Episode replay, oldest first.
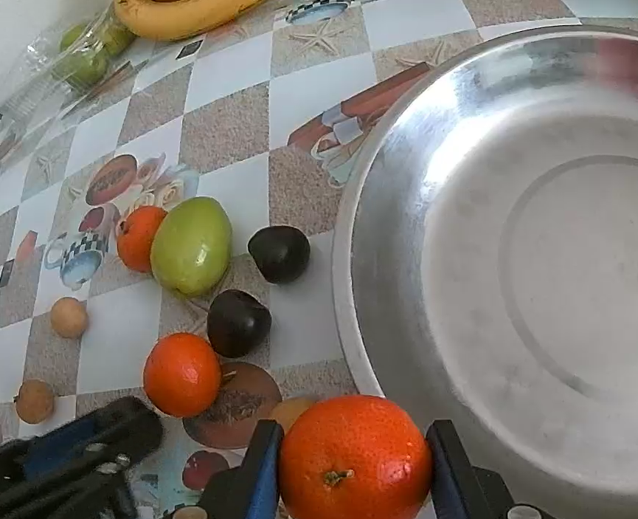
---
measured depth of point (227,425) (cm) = 19
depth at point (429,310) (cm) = 17
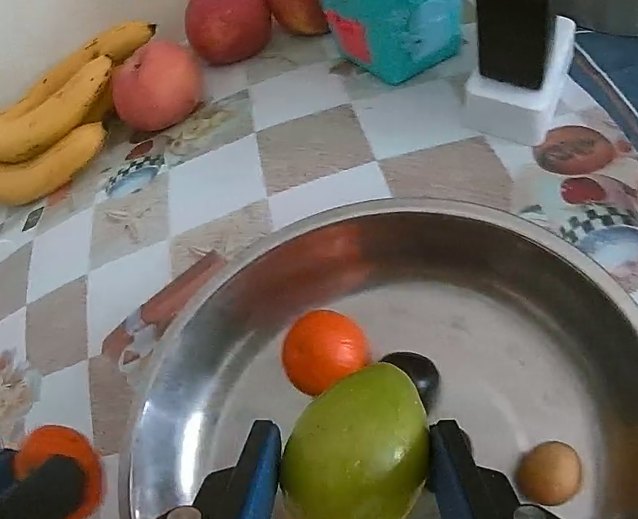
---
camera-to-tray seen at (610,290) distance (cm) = 15
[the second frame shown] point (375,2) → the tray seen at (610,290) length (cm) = 20
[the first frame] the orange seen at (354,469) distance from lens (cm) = 9
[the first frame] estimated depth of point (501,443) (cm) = 14
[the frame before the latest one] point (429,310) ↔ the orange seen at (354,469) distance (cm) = 9
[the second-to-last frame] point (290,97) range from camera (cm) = 26
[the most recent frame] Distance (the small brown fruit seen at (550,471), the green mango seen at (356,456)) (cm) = 9
